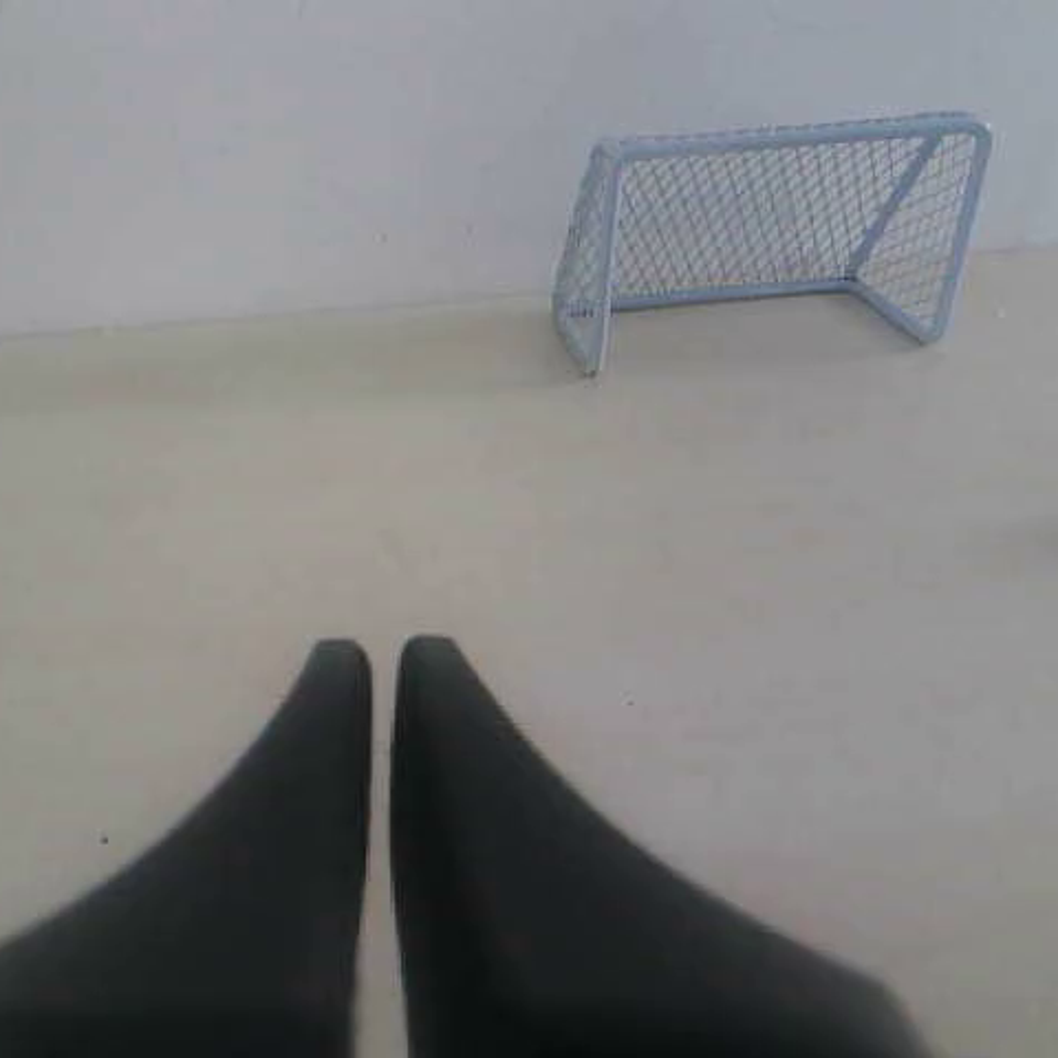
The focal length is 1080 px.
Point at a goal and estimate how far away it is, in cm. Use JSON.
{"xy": [776, 210], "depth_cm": 66.3}
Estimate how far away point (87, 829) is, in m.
0.358
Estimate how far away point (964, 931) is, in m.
0.304
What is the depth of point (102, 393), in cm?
62.4
